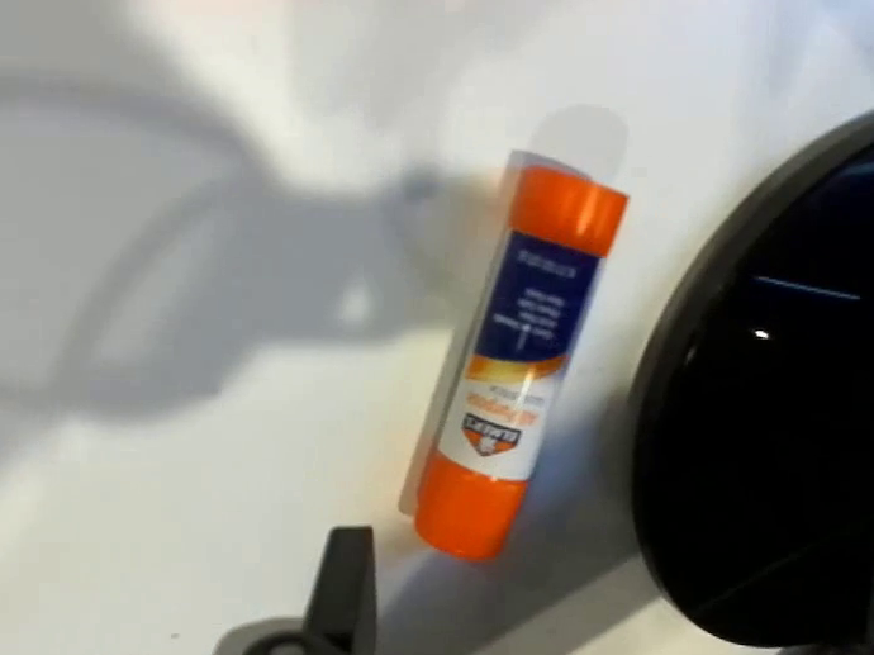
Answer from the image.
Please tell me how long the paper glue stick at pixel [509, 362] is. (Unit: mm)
Looks like 104 mm.

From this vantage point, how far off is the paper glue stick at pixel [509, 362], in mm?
The depth is 240 mm.

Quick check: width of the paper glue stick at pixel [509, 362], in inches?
0.9 in, roughly.

